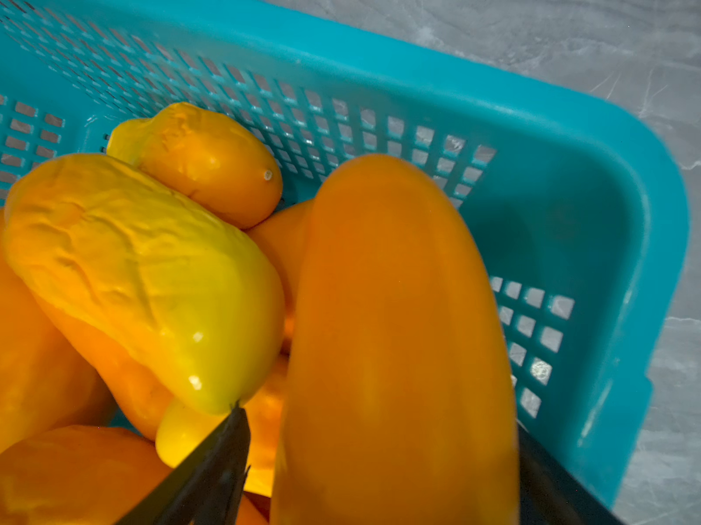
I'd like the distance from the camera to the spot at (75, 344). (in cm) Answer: Around 15.2 cm.
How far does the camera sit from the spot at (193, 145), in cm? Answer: It's about 12.8 cm away.
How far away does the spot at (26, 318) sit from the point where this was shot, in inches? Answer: Depth: 6.8 in.
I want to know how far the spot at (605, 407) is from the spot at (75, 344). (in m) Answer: ~0.213 m
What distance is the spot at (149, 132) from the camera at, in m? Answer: Maybe 0.141 m.
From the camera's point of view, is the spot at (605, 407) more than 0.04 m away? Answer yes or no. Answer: yes
